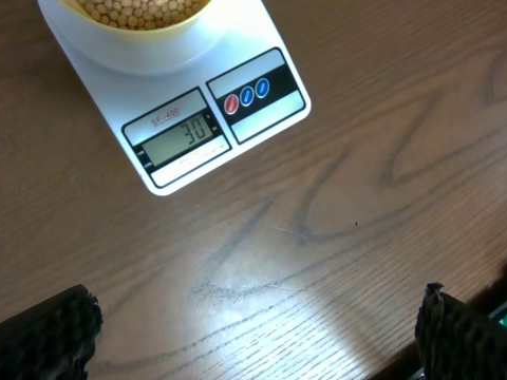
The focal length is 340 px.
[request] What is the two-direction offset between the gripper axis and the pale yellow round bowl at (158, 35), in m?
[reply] left: 0.064 m / up: 0.065 m
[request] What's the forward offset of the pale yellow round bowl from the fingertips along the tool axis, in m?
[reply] 0.163 m
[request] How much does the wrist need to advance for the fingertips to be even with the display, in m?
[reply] 0.191 m
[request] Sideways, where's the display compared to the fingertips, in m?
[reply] left: 0.055 m
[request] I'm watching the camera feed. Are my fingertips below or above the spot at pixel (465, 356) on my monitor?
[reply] above
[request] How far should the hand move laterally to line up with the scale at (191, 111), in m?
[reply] left: 0.054 m
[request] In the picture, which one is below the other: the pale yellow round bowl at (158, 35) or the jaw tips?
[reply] the jaw tips
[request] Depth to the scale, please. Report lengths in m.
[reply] 0.268 m
